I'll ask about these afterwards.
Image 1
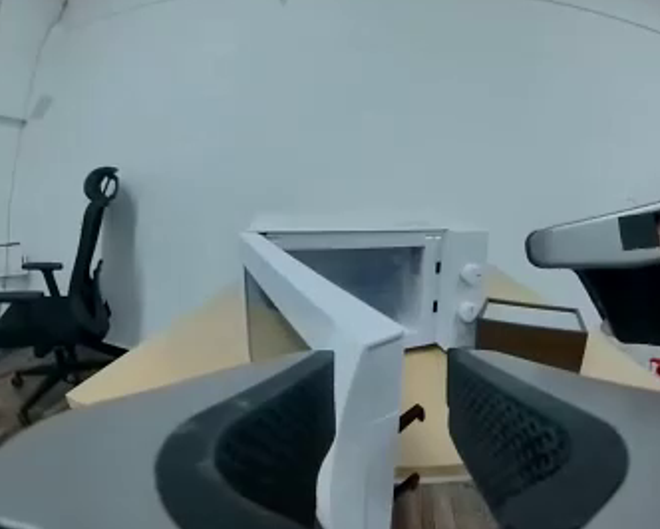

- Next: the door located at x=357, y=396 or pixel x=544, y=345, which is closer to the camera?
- The nearer one is the door located at x=357, y=396.
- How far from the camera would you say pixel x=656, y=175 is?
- It's 1.049 m away.
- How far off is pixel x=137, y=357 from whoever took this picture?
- 0.560 m or so.
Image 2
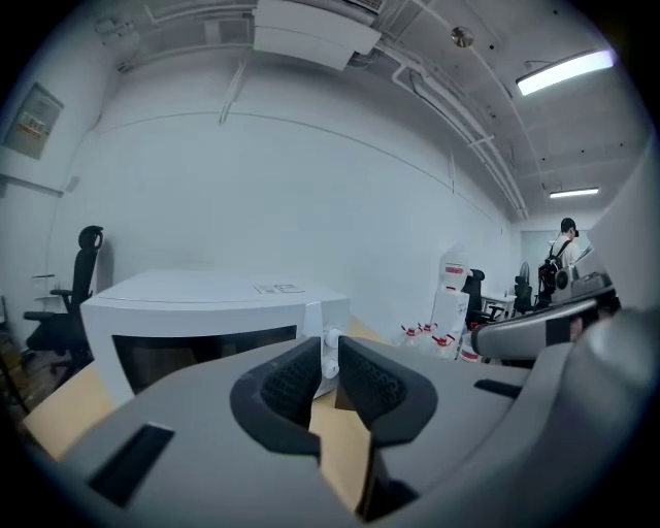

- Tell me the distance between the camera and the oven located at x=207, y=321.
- Around 0.171 m.
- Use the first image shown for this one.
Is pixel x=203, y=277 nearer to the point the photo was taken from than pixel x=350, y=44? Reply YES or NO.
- NO
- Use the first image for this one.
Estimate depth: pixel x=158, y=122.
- The camera is 1.500 m from pixel x=158, y=122.
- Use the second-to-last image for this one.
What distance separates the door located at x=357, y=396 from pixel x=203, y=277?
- Best guess: 1.632 m.
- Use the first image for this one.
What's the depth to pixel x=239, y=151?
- Maybe 1.454 m.
